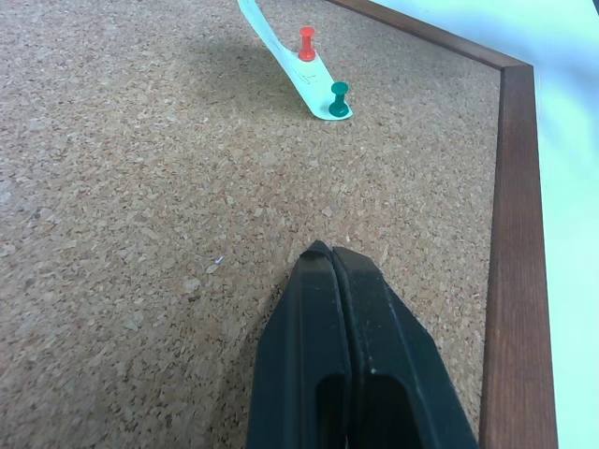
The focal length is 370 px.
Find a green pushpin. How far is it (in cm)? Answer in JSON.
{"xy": [339, 100], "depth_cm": 14.1}
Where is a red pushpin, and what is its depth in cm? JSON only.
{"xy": [307, 44], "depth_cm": 16.4}
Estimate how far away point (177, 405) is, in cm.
7.7
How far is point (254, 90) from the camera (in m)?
0.146
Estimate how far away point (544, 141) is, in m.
0.179
